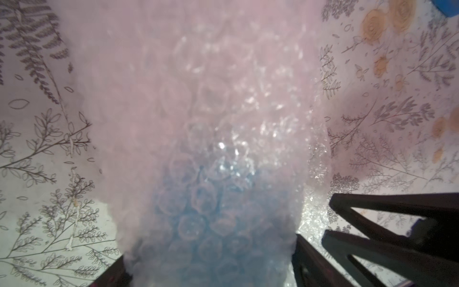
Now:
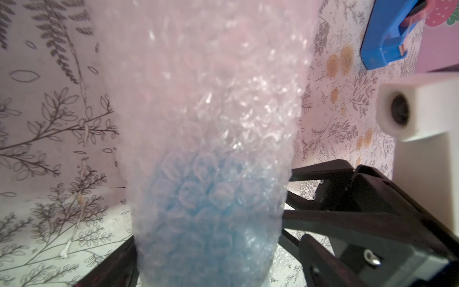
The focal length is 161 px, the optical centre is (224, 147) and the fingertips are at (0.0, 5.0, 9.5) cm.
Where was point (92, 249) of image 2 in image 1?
[91, 245]
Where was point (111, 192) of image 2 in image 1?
[99, 197]
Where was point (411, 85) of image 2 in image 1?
out of view
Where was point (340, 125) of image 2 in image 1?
[395, 107]
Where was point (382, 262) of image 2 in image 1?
out of view
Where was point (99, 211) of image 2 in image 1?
[92, 213]
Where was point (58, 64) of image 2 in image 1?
[41, 89]
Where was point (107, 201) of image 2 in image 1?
[97, 205]
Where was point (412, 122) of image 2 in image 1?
out of view
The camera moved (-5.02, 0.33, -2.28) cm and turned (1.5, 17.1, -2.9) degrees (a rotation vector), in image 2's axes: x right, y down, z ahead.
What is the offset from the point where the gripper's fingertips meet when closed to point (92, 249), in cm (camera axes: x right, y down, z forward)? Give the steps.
Same point in image 1: (91, 245)
Lens distortion: small
Corrected for the turn = (91, 245) rotated by (-1.5, -17.1, 2.9) degrees = (-34, 282)
Disparity in x = -34 − 92 = -126 px
Pixels from centre = -34 − 224 = -258 px
Depth = (focal length × move right − pixels from centre × move ahead) / disparity = (161 × (-5.02) − (-258) × (-2.28)) / (-126) = (-808.22 − 588.24) / (-126) = -1396.46 / (-126) = 11.1 cm
Right of the camera ≈ -9.2 cm
Down from the camera ≈ 6.6 cm
From the fingertips = (right, down, depth) − fingertips = (-9.2, 6.6, 11.1) − (0.0, 5.0, 9.5) = (-9.2, 1.6, 1.6) cm
Between the fingers? no
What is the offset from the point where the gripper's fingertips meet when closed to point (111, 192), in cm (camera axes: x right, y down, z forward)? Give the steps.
Same point in image 1: (99, 197)
Lens distortion: small
Corrected for the turn = (99, 197) rotated by (-1.5, -17.1, 2.9) degrees = (-12, 211)
Disparity in x = -12 − 111 = -123 px
Pixels from centre = -12 − 224 = -236 px
Depth = (focal length × move right − pixels from centre × move ahead) / disparity = (161 × (-5.02) − (-236) × (-2.28)) / (-123) = (-808.22 − 538.08) / (-123) = -1346.3 / (-123) = 10.9 cm
Right of the camera ≈ -7.7 cm
Down from the camera ≈ 2.9 cm
From the fingertips = (right, down, depth) − fingertips = (-7.7, 2.9, 10.9) − (0.0, 5.0, 9.5) = (-7.7, -2.1, 1.4) cm
Between the fingers? no
